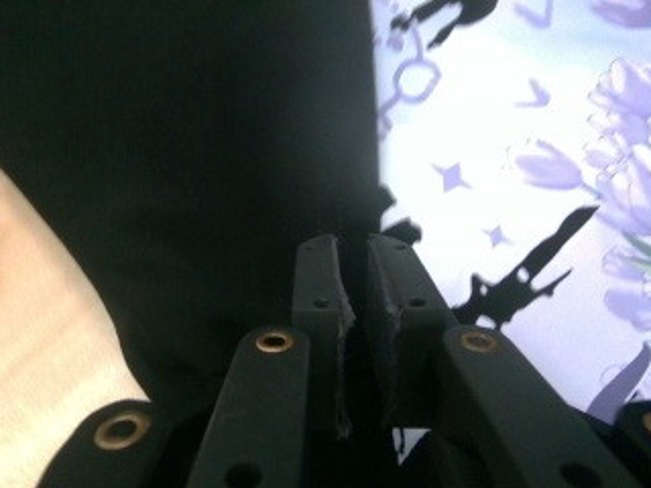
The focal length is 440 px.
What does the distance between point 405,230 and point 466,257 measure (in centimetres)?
2.0

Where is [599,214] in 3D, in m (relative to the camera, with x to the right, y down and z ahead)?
(0.085, -0.009, 0.139)

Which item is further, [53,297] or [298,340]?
[53,297]

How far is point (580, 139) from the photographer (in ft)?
0.487

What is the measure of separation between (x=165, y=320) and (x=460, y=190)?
0.093 m

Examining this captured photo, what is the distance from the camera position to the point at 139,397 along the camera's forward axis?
0.091 metres

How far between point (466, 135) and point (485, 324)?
61mm

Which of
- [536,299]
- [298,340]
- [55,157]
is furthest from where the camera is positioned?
[536,299]

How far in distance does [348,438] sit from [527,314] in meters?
0.066

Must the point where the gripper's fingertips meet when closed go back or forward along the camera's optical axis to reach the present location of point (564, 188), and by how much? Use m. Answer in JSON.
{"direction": "forward", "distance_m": 0.027}

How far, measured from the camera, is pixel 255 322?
0.309ft

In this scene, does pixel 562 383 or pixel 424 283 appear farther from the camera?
pixel 562 383

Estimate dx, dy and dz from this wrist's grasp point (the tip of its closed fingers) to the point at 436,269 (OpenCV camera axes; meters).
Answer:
(0.026, 0.000, 0.012)

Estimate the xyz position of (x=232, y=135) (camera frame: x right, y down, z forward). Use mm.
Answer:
(-24, -29, 115)

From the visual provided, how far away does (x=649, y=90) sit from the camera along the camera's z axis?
15.9 centimetres

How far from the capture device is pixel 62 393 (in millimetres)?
105

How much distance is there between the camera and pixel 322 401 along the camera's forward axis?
0.249 ft

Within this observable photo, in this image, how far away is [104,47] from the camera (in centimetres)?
12.3

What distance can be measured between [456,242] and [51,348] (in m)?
0.112

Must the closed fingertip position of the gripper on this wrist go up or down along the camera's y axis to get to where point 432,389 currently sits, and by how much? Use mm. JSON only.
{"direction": "down", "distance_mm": 18}

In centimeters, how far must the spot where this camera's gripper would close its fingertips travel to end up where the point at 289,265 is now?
1.9

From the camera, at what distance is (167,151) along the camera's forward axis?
0.364ft

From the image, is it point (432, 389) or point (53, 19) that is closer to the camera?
point (432, 389)

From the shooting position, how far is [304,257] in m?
0.095

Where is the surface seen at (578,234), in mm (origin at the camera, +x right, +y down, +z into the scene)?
(76, -3, 136)

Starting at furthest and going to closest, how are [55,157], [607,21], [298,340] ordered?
[607,21] → [55,157] → [298,340]
